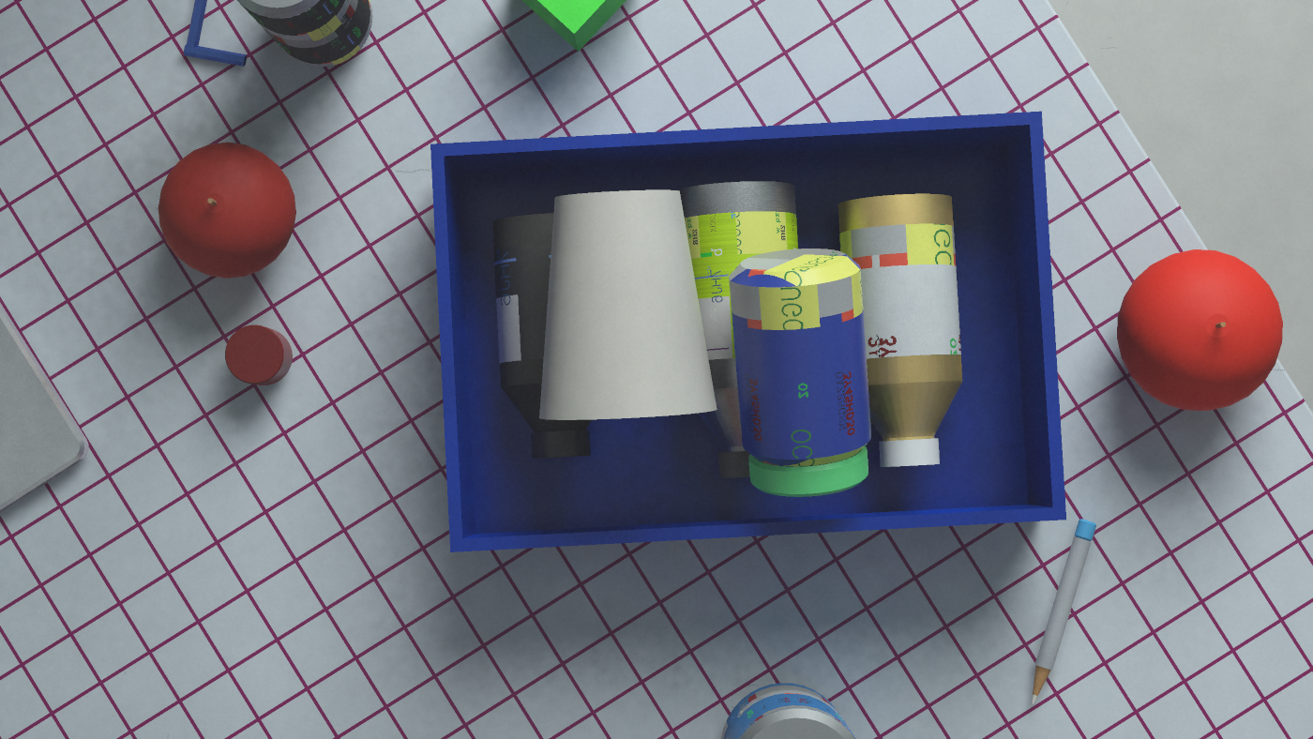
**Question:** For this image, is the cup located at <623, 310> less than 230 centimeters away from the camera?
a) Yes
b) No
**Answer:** a

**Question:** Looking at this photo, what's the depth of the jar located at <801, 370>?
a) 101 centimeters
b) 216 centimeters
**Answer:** a

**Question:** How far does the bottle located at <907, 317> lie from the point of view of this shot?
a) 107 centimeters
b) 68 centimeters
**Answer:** a

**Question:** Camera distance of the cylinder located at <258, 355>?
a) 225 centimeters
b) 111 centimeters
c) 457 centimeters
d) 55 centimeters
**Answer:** b

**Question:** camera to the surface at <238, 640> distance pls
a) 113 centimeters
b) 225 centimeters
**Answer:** a

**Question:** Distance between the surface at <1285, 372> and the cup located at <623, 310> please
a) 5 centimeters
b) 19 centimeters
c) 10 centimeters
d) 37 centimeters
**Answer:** d

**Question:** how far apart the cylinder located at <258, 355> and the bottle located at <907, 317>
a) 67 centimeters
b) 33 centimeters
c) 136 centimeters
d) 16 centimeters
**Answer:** b

